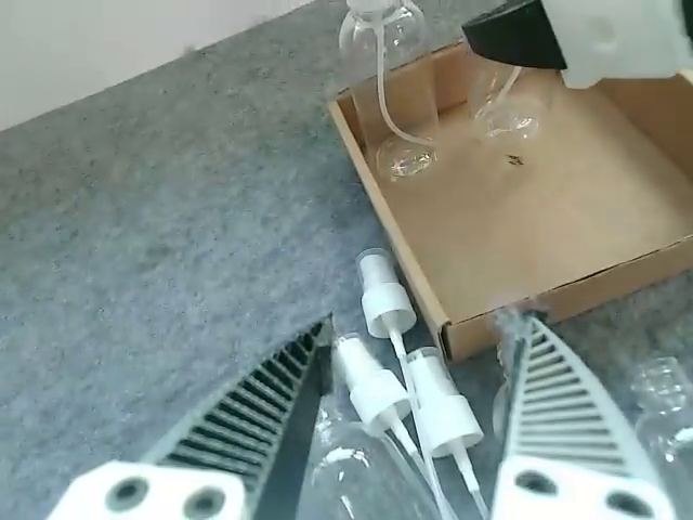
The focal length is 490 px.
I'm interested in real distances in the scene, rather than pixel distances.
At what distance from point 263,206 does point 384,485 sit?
17.2cm

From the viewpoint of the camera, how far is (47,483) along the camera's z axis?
23.8 cm

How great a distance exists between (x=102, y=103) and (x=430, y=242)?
1.008ft

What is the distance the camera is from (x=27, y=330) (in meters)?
0.292

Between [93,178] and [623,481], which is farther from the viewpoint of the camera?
[93,178]

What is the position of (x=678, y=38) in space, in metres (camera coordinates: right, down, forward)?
(0.083, -0.055, 0.122)

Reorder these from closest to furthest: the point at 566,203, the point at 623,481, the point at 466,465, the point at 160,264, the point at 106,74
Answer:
the point at 623,481
the point at 466,465
the point at 566,203
the point at 160,264
the point at 106,74

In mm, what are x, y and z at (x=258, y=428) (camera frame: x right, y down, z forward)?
(-17, 33, 95)

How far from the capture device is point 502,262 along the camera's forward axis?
0.784 ft

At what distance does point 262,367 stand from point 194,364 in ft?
0.509

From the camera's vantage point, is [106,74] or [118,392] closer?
[118,392]

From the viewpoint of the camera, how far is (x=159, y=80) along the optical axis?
0.399m

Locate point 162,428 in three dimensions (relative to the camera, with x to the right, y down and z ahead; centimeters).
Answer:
(-8.9, 8.2, 23.8)

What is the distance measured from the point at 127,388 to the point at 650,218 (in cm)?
27.2

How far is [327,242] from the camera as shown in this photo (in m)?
0.273

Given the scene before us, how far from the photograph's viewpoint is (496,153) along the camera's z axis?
0.901 ft

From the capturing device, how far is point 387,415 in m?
0.199

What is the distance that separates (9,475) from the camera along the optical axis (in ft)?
0.805

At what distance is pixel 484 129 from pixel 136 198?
0.749 ft

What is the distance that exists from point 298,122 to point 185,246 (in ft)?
0.366

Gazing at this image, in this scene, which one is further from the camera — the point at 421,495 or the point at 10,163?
the point at 10,163

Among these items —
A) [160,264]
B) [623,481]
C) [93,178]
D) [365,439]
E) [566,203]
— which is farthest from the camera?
[93,178]

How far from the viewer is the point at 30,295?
0.307m
